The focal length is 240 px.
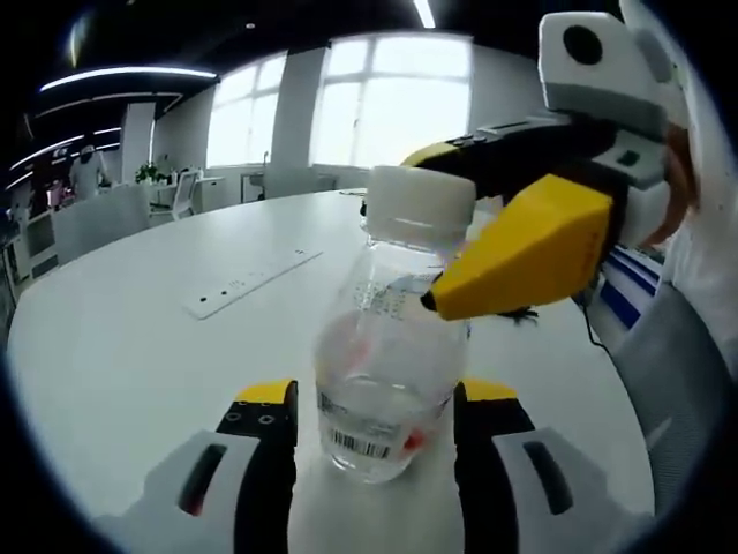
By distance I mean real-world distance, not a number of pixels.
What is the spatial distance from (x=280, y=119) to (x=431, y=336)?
3423mm

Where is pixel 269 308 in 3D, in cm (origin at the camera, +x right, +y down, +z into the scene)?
(-13.5, 4.4, 28.6)

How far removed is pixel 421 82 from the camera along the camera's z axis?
193.4 centimetres

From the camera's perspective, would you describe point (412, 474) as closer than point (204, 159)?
Yes

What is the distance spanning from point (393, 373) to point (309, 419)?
135 millimetres

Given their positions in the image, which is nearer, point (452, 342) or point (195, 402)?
point (452, 342)

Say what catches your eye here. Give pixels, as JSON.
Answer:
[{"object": "white counter", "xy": [138, 346]}, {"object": "clear bottle", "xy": [386, 369]}]

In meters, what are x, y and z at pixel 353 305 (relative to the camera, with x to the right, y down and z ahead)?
(-0.007, 0.009, 0.074)

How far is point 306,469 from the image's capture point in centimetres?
12.0

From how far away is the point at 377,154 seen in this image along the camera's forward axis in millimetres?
2400

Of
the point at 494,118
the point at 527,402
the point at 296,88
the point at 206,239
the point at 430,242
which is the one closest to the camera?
the point at 430,242

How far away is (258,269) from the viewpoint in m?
0.379

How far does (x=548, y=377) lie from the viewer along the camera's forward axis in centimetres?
21.5

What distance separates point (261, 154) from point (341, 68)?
163.5cm

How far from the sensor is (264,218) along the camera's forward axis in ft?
2.304

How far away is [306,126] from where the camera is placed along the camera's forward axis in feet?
8.079

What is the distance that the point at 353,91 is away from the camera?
220.1 cm

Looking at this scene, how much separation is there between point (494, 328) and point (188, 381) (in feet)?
1.215
